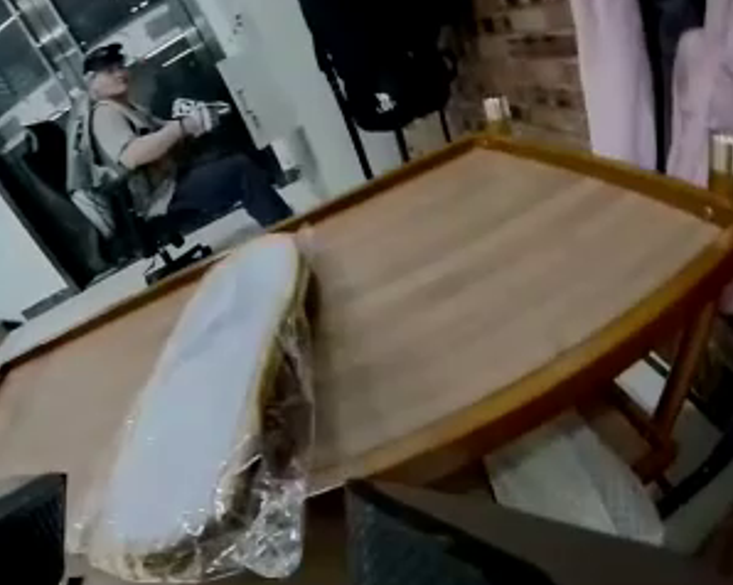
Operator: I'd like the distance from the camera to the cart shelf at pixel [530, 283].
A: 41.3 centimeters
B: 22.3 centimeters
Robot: B: 22.3 centimeters
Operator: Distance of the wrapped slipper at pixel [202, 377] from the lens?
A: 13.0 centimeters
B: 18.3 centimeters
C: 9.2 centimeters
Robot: B: 18.3 centimeters
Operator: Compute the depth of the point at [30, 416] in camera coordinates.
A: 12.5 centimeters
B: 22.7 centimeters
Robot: B: 22.7 centimeters
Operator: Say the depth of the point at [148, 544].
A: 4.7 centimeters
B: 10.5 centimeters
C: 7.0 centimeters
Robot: B: 10.5 centimeters
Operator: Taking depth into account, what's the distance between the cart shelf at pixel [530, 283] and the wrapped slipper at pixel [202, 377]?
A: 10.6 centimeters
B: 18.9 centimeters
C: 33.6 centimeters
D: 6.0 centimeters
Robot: B: 18.9 centimeters
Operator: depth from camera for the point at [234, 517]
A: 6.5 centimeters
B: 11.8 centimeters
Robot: B: 11.8 centimeters
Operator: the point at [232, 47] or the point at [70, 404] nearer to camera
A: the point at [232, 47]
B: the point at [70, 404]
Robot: B: the point at [70, 404]
